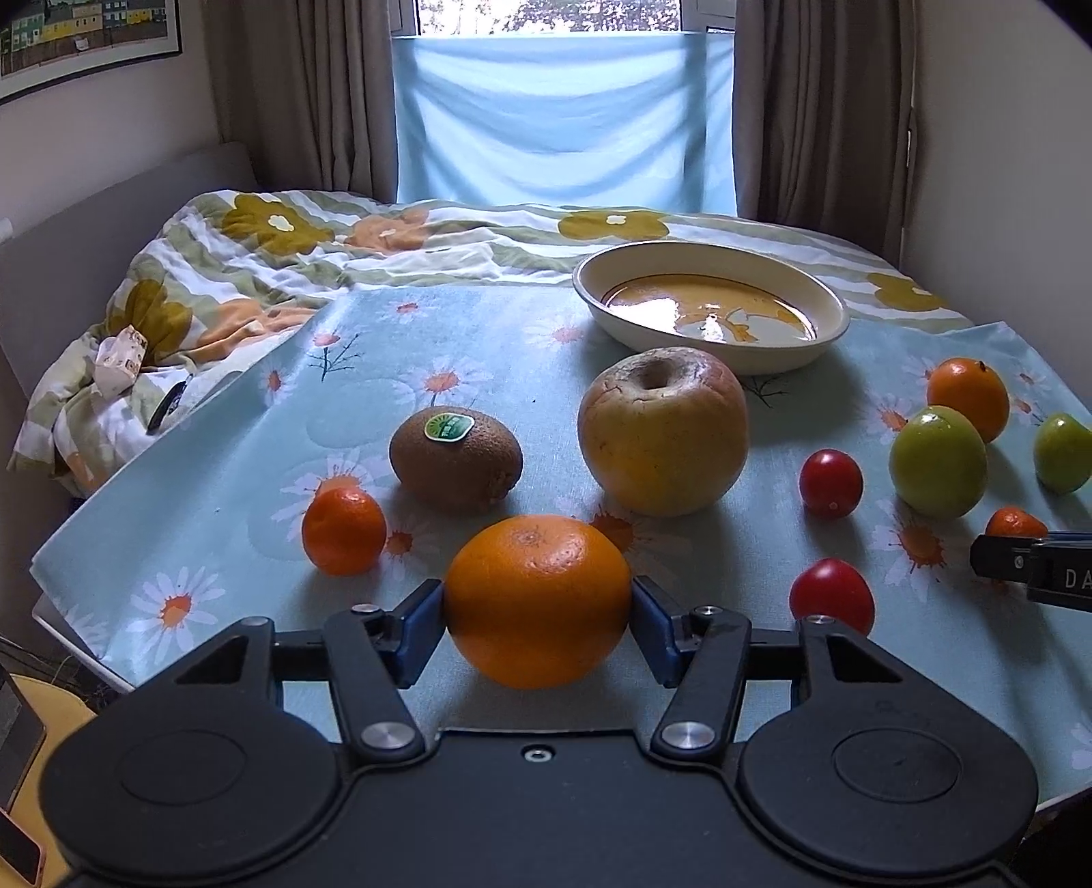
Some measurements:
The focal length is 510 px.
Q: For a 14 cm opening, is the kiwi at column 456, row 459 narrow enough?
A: yes
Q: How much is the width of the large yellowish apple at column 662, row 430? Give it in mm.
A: 68 mm
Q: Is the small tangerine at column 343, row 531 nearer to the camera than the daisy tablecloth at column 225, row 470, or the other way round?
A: the small tangerine
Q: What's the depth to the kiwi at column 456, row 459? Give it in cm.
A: 20.6 cm
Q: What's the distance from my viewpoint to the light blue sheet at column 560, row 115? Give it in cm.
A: 133.0 cm
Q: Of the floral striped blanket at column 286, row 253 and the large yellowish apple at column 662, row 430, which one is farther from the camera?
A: the floral striped blanket
